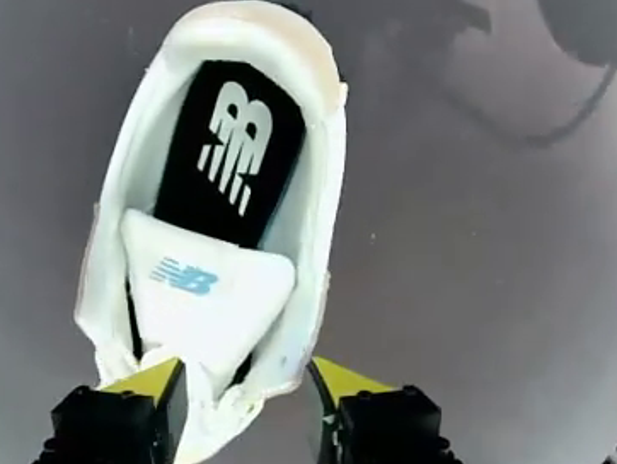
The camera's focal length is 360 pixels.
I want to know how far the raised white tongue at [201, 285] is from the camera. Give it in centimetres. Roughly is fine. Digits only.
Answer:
11
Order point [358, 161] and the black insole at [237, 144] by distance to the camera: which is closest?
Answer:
black insole at [237, 144]
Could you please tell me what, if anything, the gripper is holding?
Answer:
Nothing clearly held; a shoe's end is between its open jaws
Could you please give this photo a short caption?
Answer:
White New Balance shoe below a gripper
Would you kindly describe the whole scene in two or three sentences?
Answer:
A white shoe with a black insole and a New Balance logo sits on a smooth, dark gray surface, seen from above. Its white tongue carries a blue NB logo. Two black and yellow gripper jaws reach in from the bottom edge, and dark, blurry shapes appear at the upper right.
